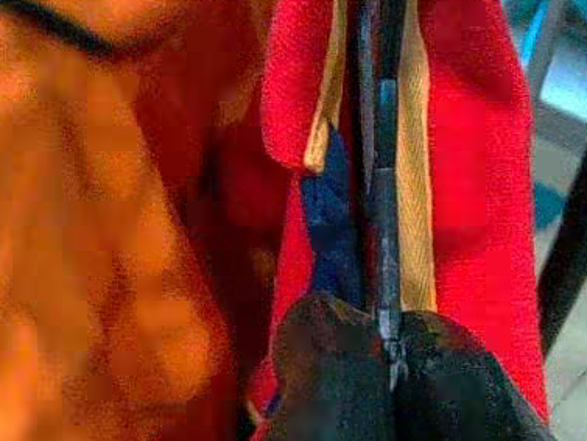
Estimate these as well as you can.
Query: From the camera's point of view, is pixel column 424, row 412 or pixel column 70, row 74 farther away?
Result: pixel column 70, row 74
Query: What's the camera depth reading for pixel column 481, row 246?
Result: 12.8 cm
Query: ok so pixel column 86, row 147 and pixel column 450, row 197, which one is further away from the camera in this shot
Result: pixel column 86, row 147
